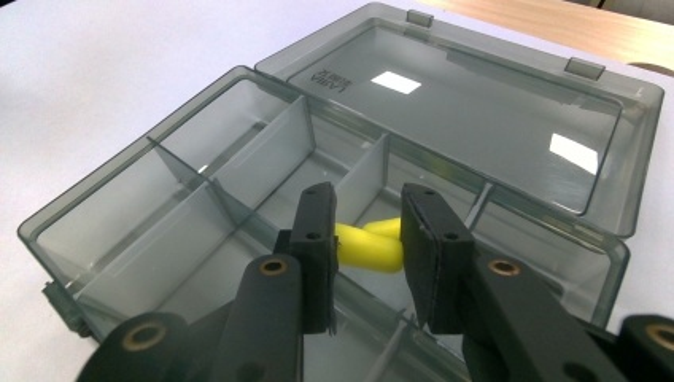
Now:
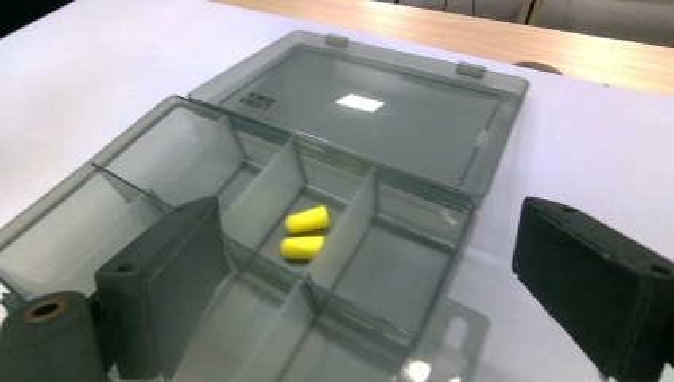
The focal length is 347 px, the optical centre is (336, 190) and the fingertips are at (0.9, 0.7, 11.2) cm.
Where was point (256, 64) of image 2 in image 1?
[328, 38]
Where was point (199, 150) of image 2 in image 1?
[271, 133]
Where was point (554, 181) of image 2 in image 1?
out of view
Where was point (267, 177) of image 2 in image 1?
[357, 175]
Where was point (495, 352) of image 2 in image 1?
out of view
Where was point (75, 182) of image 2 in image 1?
[130, 155]
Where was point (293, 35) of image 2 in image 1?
[369, 8]
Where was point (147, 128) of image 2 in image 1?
[208, 100]
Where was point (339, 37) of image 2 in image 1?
[423, 14]
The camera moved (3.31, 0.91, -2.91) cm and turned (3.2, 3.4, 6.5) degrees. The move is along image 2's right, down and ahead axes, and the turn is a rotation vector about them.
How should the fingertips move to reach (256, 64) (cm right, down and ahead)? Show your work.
Match in image 1: (328, 38)
Lens distortion: small
Without the rotation = (328, 38) rotated by (-3.2, -3.4, -6.5) degrees = (292, 63)
Parallax in x = 292 - 256 = 36 px
Pixels from centre = 292 - 336 = -44 px
Depth = (focal length * move right - pixels from centre * move ahead) / parallax = (347 * 3.31 - (-44) * (-2.91)) / 36 = (1148.57 - 128.04) / 36 = 1020.53 / 36 = 28.3 cm
Right of the camera = (x - centre x) * depth / focal length = (256 - 336) * 28.3 / 347 = -6.5 cm
Down from the camera = (y - centre y) * depth / focal length = (64 - 190) * 28.3 / 347 = -10.3 cm
From the fingertips = (right, down, depth) - fingertips = (-6.5, -10.3, 28.3) - (0.9, 0.7, 11.2) = (-7.4, -11.0, 17.1) cm
If I closed now, would that point be between the fingertips? no
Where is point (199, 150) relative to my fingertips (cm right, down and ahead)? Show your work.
Match in image 1: (271, 133)
Lens distortion: small
Without the rotation = (271, 133) rotated by (-3.2, -3.4, -6.5) degrees = (245, 161)
Parallax in x = 245 - 199 = 46 px
Pixels from centre = 245 - 336 = -91 px
Depth = (focal length * move right - pixels from centre * move ahead) / parallax = (347 * 3.31 - (-91) * (-2.91)) / 46 = (1148.57 - 264.81) / 46 = 883.76 / 46 = 19.2 cm
Right of the camera = (x - centre x) * depth / focal length = (199 - 336) * 19.2 / 347 = -7.6 cm
Down from the camera = (y - centre y) * depth / focal length = (150 - 190) * 19.2 / 347 = -2.2 cm
From the fingertips = (right, down, depth) - fingertips = (-7.6, -2.2, 19.2) - (0.9, 0.7, 11.2) = (-8.5, -2.9, 8.0) cm
If I closed now, would that point be between the fingertips? no
